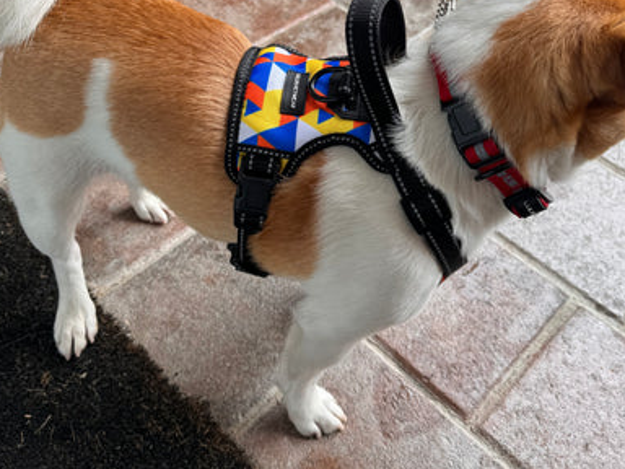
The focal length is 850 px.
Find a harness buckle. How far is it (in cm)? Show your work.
Position in the image: (253, 199)
Opposite edges: (248, 233), (256, 175)
Apparent size = √((256 - 248)² + (233 - 175)²) = 59 px
Real size ≈ 4.8 cm
Distance = focal length × real size / apparent size = 850 × 4.8 / 59 = 69.2 cm
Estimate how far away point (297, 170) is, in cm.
69.0
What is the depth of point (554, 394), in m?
0.915
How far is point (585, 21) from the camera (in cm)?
59.2
